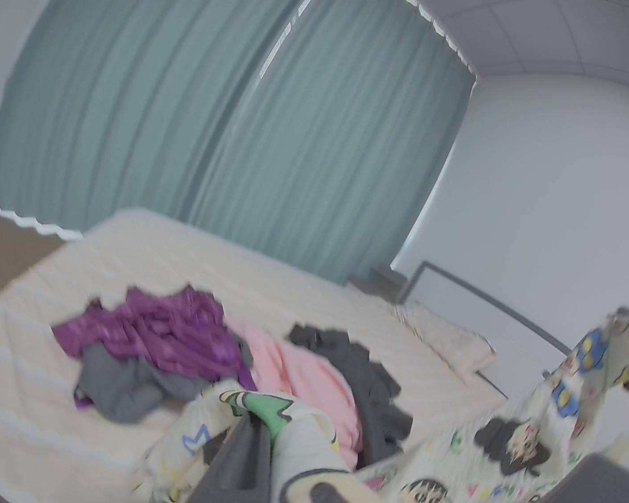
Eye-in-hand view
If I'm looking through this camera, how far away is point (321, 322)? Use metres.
Approximately 0.773 metres.
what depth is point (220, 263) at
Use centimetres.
Approximately 80.3 centimetres.
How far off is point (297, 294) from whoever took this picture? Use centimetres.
Approximately 90.9 centimetres.
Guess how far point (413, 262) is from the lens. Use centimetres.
Approximately 198.7 centimetres.
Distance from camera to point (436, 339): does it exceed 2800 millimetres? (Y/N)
N.
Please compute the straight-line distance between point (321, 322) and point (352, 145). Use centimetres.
Approximately 133.2 centimetres.
